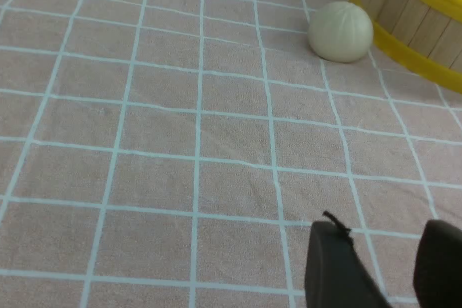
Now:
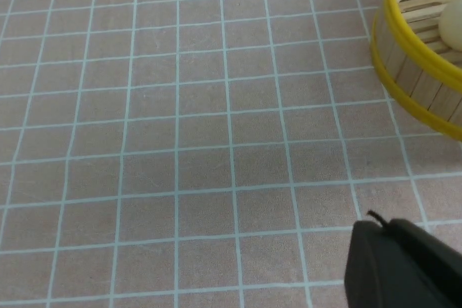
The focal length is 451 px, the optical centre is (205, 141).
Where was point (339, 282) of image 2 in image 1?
[312, 171]
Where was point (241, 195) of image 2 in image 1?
[208, 78]
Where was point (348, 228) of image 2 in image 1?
[325, 124]
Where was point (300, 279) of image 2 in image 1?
[268, 162]
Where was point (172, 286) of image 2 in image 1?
[112, 144]
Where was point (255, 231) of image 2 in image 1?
[220, 112]
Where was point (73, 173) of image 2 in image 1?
[8, 25]
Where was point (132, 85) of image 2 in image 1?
out of view
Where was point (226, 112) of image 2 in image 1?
[199, 15]
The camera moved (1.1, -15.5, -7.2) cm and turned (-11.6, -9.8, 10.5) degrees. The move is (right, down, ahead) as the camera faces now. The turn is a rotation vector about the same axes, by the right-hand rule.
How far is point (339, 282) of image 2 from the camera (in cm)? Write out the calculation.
In image 1: (312, 171)
Lens distortion: small
With the camera's turn undone = (312, 171) rotated by (11.6, 9.8, -10.5) degrees = (395, 50)
Disparity in y = 50 − 282 = -232 px
Pixels from centre = 50 − 141 = -91 px
Depth = (focal length × move down − pixels from centre × move ahead) / disparity = (451 × (-15.5) − (-91) × (-7.2)) / (-232) = (-6990.5 − 655.2) / (-232) = -7645.7 / (-232) = 33.0 cm
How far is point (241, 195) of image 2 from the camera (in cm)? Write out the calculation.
In image 1: (208, 78)
Lens distortion: small
With the camera's turn undone = (208, 78) rotated by (11.6, 9.8, -10.5) degrees = (267, -27)
Disparity in y = -27 − 195 = -222 px
Pixels from centre = -27 − 141 = -168 px
Depth = (focal length × move down − pixels from centre × move ahead) / disparity = (451 × (-15.5) − (-168) × (-7.2)) / (-222) = (-6990.5 − 1209.6) / (-222) = -8200.1 / (-222) = 36.9 cm
